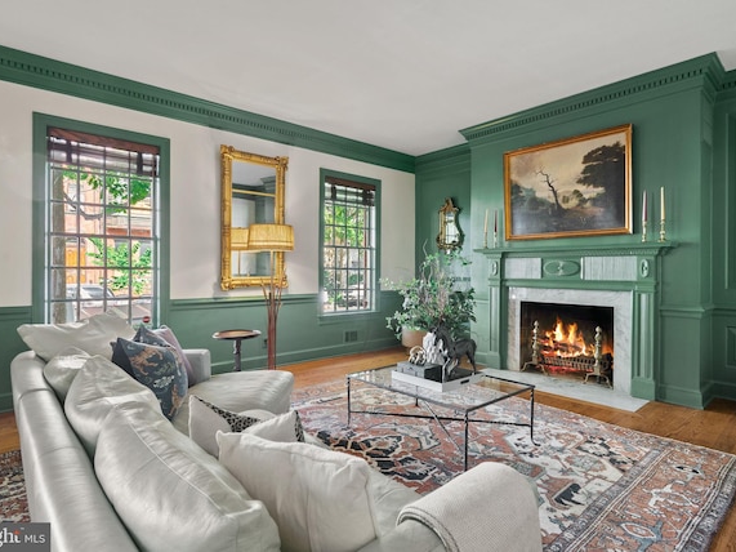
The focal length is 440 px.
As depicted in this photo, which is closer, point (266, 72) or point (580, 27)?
point (580, 27)

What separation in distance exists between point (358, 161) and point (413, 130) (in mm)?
926

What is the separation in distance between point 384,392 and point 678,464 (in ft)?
7.40

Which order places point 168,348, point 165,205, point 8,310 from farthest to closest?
point 165,205
point 8,310
point 168,348

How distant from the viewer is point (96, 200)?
4101 millimetres

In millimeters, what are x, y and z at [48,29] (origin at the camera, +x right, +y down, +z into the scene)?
(-2341, -1808, 3223)

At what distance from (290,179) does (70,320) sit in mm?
2694

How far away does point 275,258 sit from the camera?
5125 millimetres

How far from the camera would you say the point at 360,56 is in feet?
11.5

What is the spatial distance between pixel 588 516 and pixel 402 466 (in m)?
0.98

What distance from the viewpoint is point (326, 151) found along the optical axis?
563cm

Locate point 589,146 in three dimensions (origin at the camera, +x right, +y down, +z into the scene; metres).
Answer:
(2.20, -1.29, 4.29)

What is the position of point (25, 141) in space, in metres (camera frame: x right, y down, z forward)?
(-2.83, -1.11, 3.64)

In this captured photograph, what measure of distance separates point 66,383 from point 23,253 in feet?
8.71

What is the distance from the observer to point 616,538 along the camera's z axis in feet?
6.24

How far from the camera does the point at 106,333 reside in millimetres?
2528

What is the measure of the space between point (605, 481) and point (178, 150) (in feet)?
14.8

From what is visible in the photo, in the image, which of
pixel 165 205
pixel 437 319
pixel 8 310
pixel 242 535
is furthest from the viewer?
pixel 165 205

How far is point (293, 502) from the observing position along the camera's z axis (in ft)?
3.02

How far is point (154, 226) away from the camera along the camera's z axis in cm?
435

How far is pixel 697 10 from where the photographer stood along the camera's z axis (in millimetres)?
2880

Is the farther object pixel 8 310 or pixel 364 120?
pixel 364 120

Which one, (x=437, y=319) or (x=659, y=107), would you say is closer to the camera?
(x=437, y=319)
